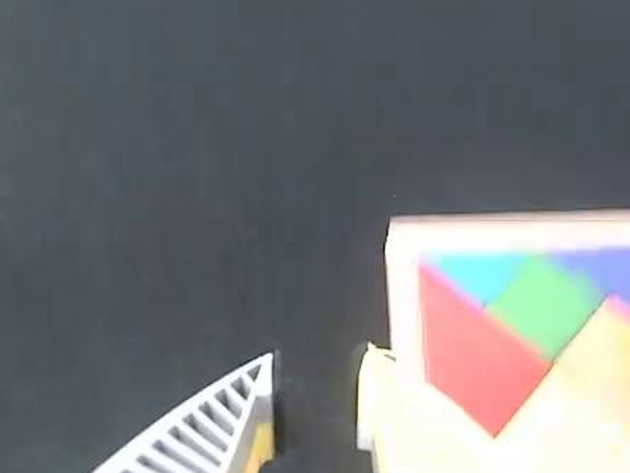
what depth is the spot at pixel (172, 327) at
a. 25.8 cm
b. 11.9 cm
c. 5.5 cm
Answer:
a. 25.8 cm
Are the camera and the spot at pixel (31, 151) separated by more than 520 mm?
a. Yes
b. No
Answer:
b. No
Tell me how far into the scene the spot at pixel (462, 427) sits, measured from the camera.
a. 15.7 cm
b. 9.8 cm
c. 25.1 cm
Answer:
b. 9.8 cm
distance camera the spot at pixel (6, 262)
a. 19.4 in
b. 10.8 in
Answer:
b. 10.8 in
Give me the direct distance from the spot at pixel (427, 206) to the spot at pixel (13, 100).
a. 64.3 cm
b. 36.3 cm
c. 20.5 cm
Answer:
c. 20.5 cm
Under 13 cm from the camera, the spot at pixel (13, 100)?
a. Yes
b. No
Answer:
b. No
